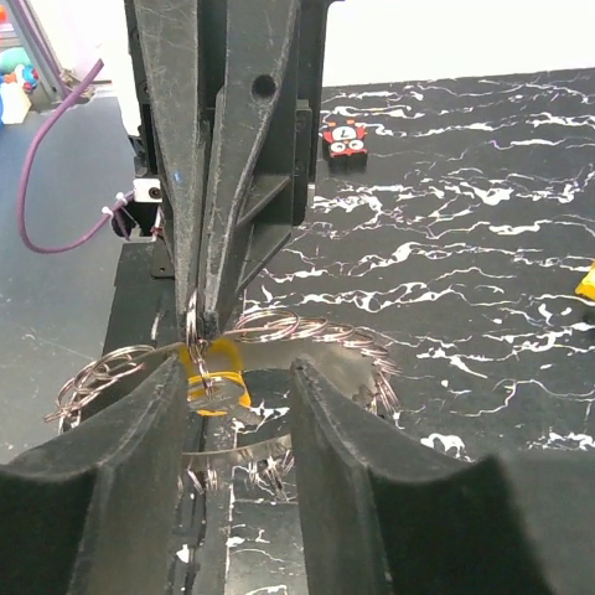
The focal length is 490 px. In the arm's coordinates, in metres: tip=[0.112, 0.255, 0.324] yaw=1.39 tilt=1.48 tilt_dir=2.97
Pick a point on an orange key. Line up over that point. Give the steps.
Orange key: at (213, 374)
Spot straight below the gripper: (282, 539)
Offset right in the picture ≈ -0.008 m
Offset up in the picture ≈ 0.001 m
Picture right, in the arm's axes = (cos(yaw), sin(yaw)) = (cos(1.39), sin(1.39)) = (0.180, 0.984)
Picture up, in the arm's axes = (-sin(yaw), cos(yaw)) = (-0.984, 0.180)
Move = offset right × picture right + offset up × picture up = -0.008 × (0.180, 0.984) + 0.001 × (-0.984, 0.180) = (-0.002, -0.008) m
Goal = tip + move = (0.112, 0.255) + (-0.002, -0.008) = (0.110, 0.247) m
Distance to move = √((-0.002)² + (-0.008)²) = 0.008 m
Already lined up (within 0.02 m)? 0.008 < 0.02, so yes
